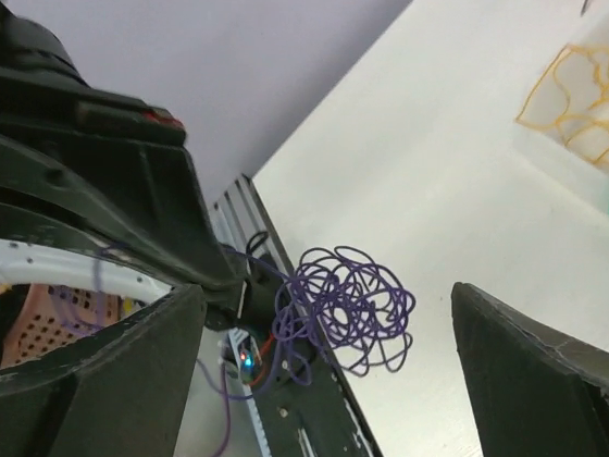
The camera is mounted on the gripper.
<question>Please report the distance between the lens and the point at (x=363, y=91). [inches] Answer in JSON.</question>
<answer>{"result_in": 27.7}</answer>
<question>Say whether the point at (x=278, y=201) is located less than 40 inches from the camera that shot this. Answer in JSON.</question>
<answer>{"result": true}</answer>
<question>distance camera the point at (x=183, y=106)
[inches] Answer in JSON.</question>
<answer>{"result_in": 29.5}</answer>
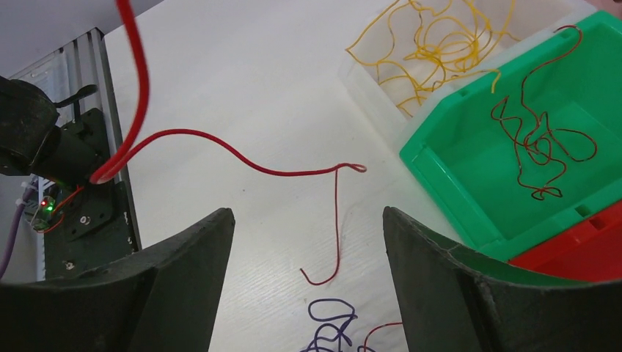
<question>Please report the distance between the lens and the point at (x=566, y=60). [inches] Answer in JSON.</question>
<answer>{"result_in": 10.2}</answer>
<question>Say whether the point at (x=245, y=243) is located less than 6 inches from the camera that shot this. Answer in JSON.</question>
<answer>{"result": false}</answer>
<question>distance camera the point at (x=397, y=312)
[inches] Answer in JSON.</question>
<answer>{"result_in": 10.5}</answer>
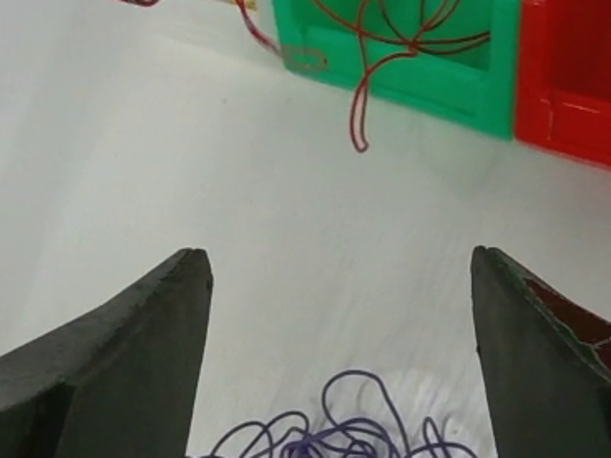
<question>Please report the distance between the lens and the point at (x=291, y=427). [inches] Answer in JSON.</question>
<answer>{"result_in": 13.7}</answer>
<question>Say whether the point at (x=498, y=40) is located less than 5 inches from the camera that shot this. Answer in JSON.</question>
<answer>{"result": false}</answer>
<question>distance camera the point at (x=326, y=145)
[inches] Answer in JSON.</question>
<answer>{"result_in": 14.4}</answer>
